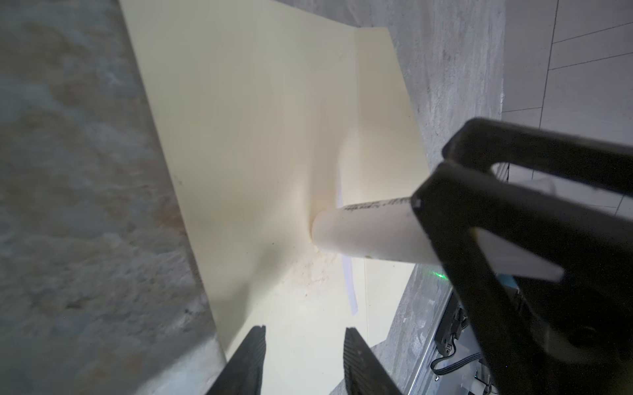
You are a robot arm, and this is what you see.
end effector aim correction toward the white glue stick located at 363,231: 2.6 cm to the right and 3.5 cm up
end effector aim correction toward the envelope located at 260,143: 1.8 cm to the left and 6.9 cm up
forward reach from the fingertips to the white glue stick located at 363,231: 2.2 cm
jaw tips to the envelope located at 260,143 forward along the approach axis: 3.5 cm
